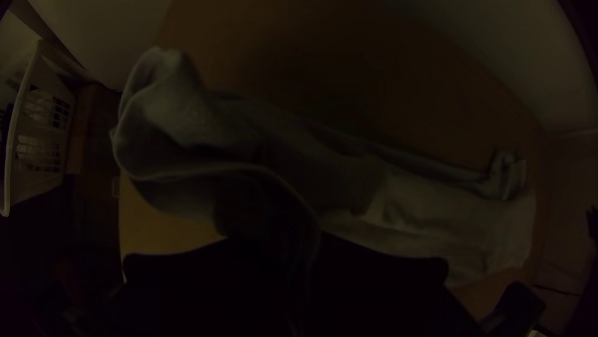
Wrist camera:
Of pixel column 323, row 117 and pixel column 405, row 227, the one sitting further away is pixel column 323, row 117.
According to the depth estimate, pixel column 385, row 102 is 20 centimetres from the camera.
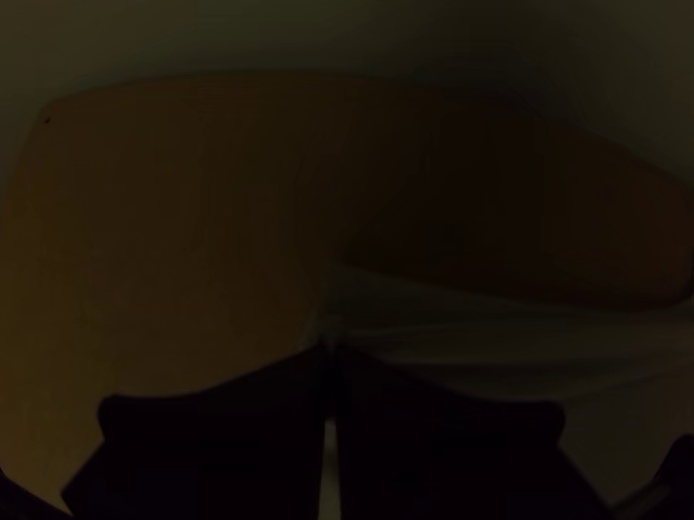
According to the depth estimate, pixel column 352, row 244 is 19 centimetres from the camera.
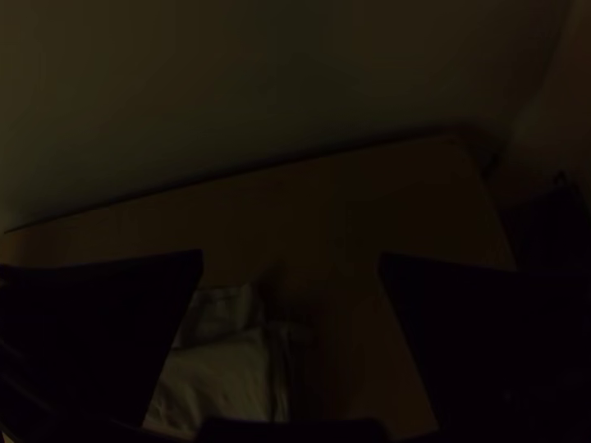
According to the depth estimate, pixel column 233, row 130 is 40 centimetres from the camera.
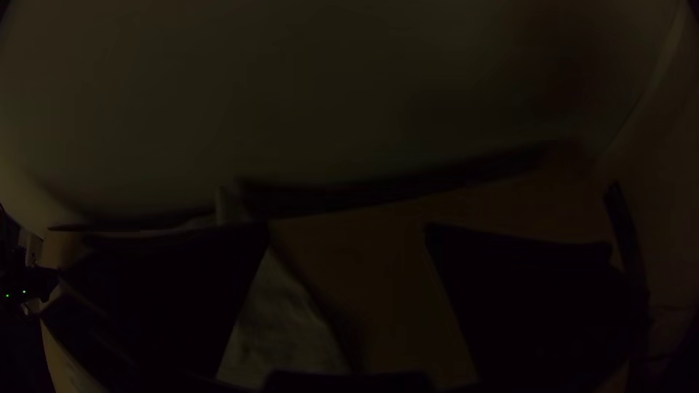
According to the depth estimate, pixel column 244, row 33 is 12 centimetres from the camera.
